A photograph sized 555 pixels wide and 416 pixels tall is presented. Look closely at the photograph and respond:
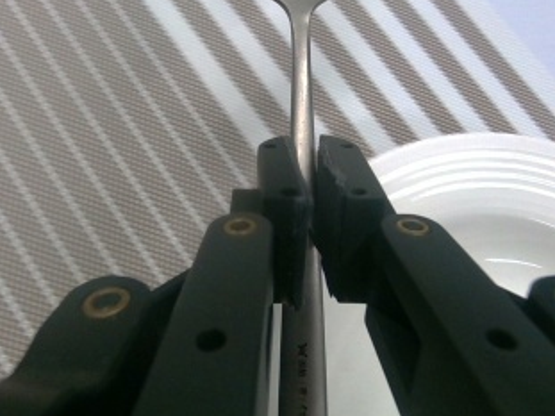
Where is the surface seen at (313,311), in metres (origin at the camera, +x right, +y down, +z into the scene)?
(0.009, 0.025, 0.093)

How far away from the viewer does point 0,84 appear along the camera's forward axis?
0.17 meters

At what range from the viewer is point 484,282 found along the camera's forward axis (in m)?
0.06

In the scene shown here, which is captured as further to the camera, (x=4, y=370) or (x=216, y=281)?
(x=4, y=370)

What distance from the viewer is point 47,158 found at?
0.16 meters

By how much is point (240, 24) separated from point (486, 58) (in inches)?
4.97

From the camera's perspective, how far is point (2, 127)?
0.539 ft

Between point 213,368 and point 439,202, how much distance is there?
0.12 meters

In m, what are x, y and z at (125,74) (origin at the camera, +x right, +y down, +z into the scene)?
(-0.069, -0.061, 0.176)

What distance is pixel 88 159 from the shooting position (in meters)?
0.17

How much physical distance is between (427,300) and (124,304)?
4.9cm

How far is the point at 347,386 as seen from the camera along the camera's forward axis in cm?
14.5

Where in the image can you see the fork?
[304, 72]

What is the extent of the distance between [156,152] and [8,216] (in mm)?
64

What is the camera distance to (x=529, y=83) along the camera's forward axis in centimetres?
19.6

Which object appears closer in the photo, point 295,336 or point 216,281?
point 216,281

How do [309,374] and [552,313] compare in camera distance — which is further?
[309,374]

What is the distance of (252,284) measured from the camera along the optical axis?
6.5 cm
